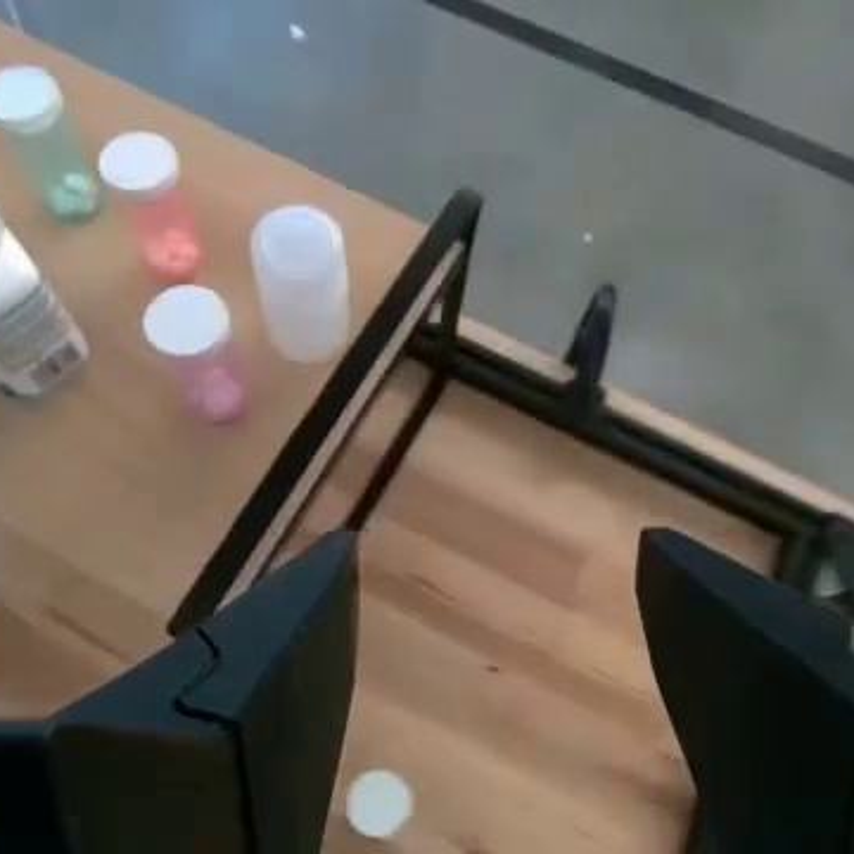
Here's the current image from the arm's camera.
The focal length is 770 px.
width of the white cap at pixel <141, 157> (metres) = 0.028
